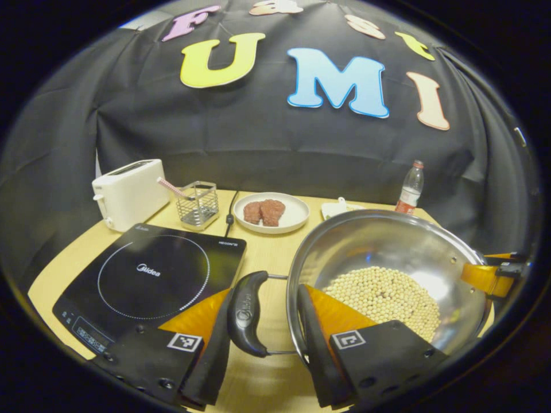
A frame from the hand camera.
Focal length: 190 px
Could you estimate how far the steel pot located at <384, 241> is from the camera?
~0.24m
Is it the spot at pixel <217, 239> or the black induction cooktop located at <154, 275> that's closer to the camera?
the black induction cooktop located at <154, 275>
Estimate the distance from the camera to the spot at pixel <333, 113>.
~0.52m
Is the spot at pixel <116, 251> located more distant from the camera compared to the white toaster located at <128, 191>?
no
How much distance separates the camera from the spot at pixel <175, 151>?
~0.62m
